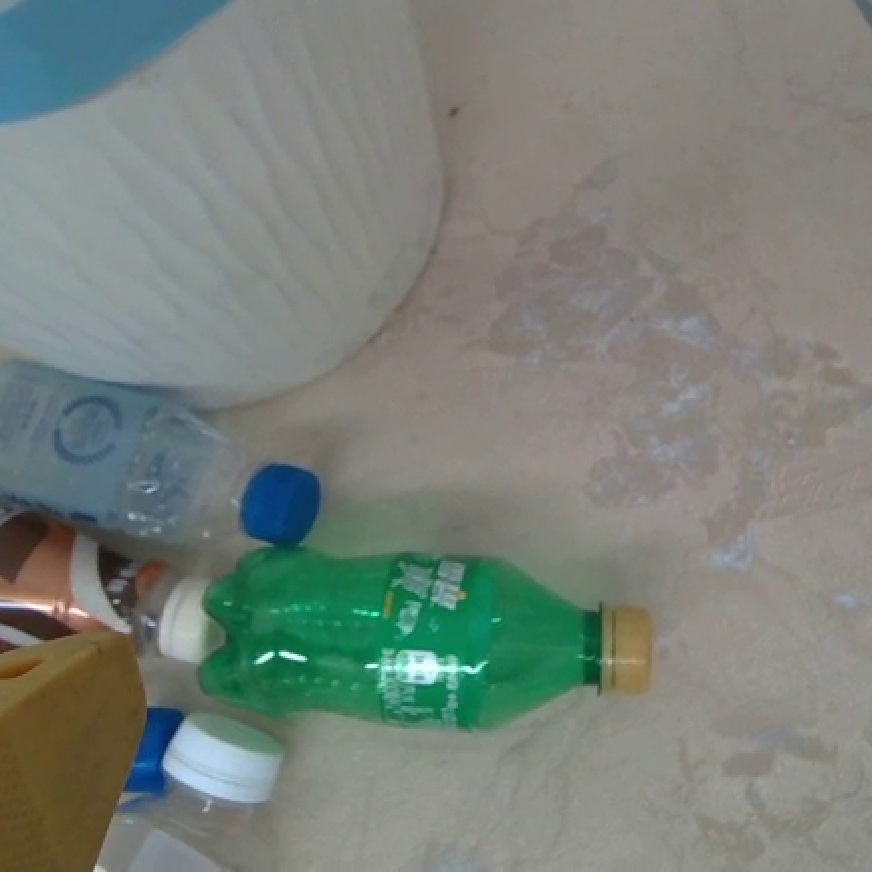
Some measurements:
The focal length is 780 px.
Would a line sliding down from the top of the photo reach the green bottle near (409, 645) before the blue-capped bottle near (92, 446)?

no

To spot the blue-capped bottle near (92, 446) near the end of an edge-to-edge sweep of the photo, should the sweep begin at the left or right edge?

right

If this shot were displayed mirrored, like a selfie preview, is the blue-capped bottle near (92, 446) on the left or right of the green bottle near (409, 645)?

right

